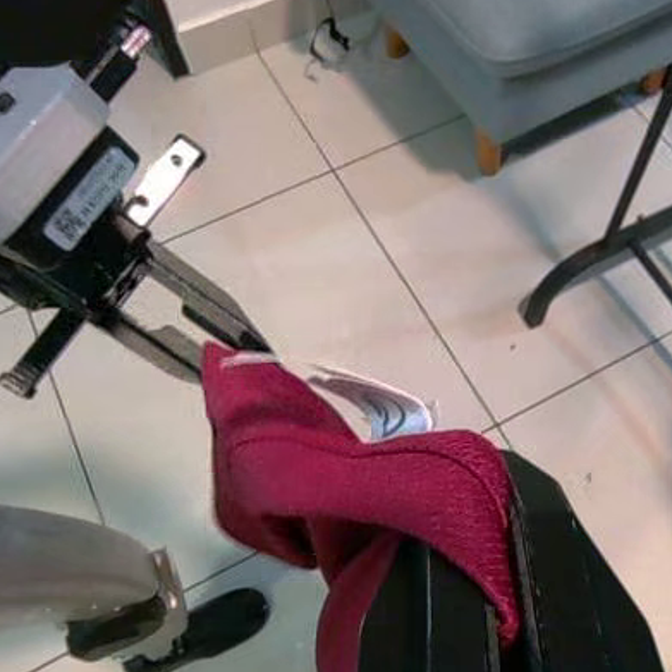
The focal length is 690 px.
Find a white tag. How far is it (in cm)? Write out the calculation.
Position in the image: (114, 167)
Opposite edges: (54, 243), (126, 153)
Apparent size = sqrt((126 - 54)^2 + (243 - 153)^2) = 115 px
True size ≈ 3.6 cm
Distance from the camera = focal length * true size / apparent size = 690 * 3.6 / 115 = 21.6 cm
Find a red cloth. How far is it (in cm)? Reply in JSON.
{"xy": [313, 497], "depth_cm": 9.2}
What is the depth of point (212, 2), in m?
1.177
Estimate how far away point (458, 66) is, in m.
0.958
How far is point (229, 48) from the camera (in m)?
1.253
